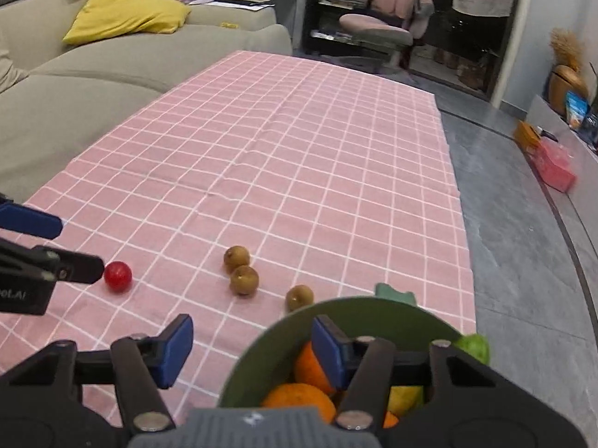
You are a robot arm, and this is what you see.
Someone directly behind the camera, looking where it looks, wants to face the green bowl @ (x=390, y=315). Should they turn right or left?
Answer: right
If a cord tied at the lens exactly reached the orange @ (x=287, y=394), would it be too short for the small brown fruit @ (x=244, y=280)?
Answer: yes
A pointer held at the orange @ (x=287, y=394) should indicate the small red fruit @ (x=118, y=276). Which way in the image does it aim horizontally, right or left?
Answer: left
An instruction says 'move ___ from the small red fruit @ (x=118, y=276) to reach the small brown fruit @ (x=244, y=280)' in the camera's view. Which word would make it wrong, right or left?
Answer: left
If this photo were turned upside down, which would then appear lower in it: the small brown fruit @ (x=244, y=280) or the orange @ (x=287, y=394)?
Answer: the small brown fruit
